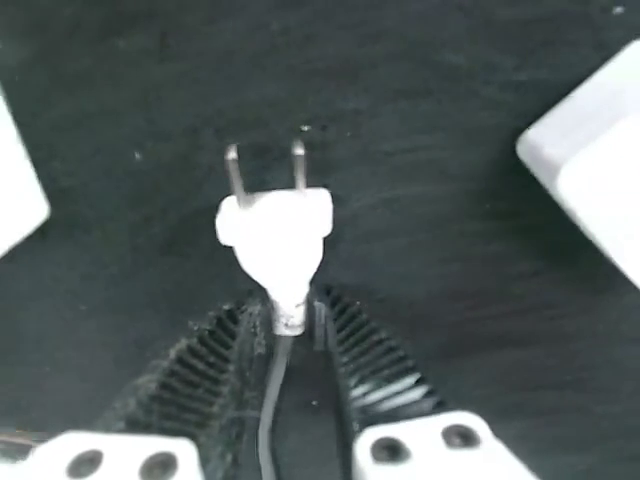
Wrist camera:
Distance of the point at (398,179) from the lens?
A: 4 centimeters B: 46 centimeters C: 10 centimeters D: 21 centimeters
C: 10 centimeters
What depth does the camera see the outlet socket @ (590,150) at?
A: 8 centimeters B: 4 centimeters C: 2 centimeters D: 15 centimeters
A: 8 centimeters
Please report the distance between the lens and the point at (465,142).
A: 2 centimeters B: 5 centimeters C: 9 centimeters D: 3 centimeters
C: 9 centimeters
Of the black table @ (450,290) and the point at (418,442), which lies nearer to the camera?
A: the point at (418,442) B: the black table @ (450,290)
A: the point at (418,442)
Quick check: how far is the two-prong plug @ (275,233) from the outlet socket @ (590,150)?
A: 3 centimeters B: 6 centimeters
B: 6 centimeters
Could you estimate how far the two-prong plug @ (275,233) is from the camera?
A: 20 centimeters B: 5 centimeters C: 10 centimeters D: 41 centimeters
C: 10 centimeters
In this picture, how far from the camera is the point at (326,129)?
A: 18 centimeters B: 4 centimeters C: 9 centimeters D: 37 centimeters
C: 9 centimeters
